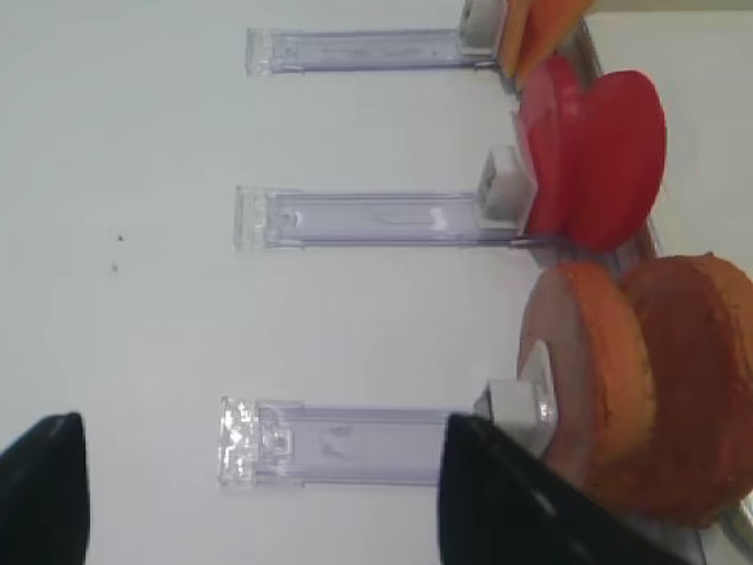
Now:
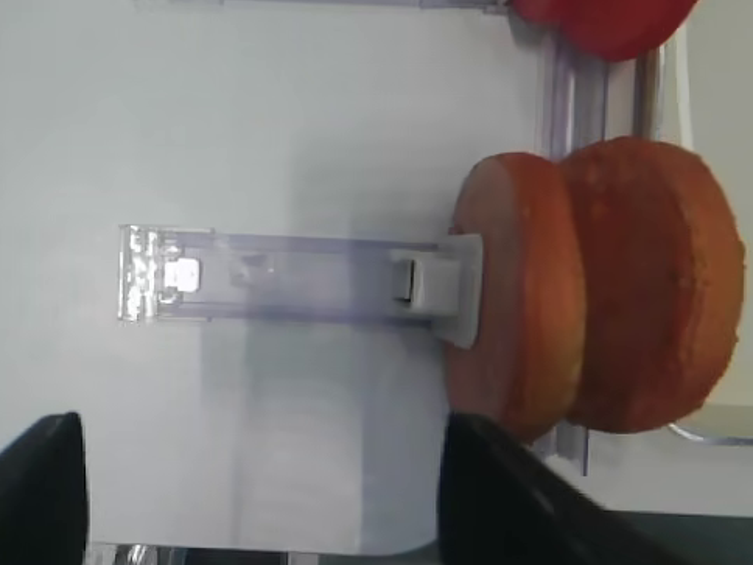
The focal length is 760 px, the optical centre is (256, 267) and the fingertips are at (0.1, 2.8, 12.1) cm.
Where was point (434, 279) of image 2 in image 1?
[511, 397]
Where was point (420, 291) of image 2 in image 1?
[500, 409]
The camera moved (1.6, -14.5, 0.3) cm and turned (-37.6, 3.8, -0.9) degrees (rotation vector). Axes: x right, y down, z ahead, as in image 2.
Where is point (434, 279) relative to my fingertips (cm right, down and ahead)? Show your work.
In image 1: (511, 397)
Lens distortion: small
With the camera's turn undone = (511, 397) rotated by (37.6, -3.8, 0.9) degrees = (482, -128)
Shift in y = -128 - 279 = -407 px
Pixels from centre = -128 - 267 = -395 px
Depth = (focal length · move down - pixels from centre · move ahead) / shift = (760 · (-14.5) - (-395) · 0.3) / (-407) = (-11020 - (-118.5)) / (-407) = -10901.5 / (-407) = 26.8 cm
Right of the camera = (x - centre x) · depth / focal length = (434 - 256) · 26.8 / 760 = 6.3 cm
Down from the camera = (y - centre y) · depth / focal length = (279 - 267) · 26.8 / 760 = 0.4 cm
From the fingertips = (right, down, depth) - fingertips = (6.3, 0.4, 26.8) - (0.1, 2.8, 12.1) = (6.2, -2.4, 14.7) cm
Between the fingers? no
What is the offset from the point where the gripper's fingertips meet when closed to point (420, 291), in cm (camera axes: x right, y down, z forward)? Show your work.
In image 1: (500, 409)
Lens distortion: small
With the camera's turn undone = (500, 409) rotated by (37.6, -3.8, 0.9) degrees = (467, -114)
Shift in y = -114 - 291 = -405 px
Pixels from centre = -114 - 267 = -381 px
Depth = (focal length · move down - pixels from centre · move ahead) / shift = (760 · (-14.5) - (-381) · 0.3) / (-405) = (-11020 - (-114.3)) / (-405) = -10905.7 / (-405) = 26.9 cm
Right of the camera = (x - centre x) · depth / focal length = (420 - 256) · 26.9 / 760 = 5.8 cm
Down from the camera = (y - centre y) · depth / focal length = (291 - 267) · 26.9 / 760 = 0.8 cm
From the fingertips = (right, down, depth) - fingertips = (5.8, 0.8, 26.9) - (0.1, 2.8, 12.1) = (5.7, -2.0, 14.8) cm
Between the fingers? no
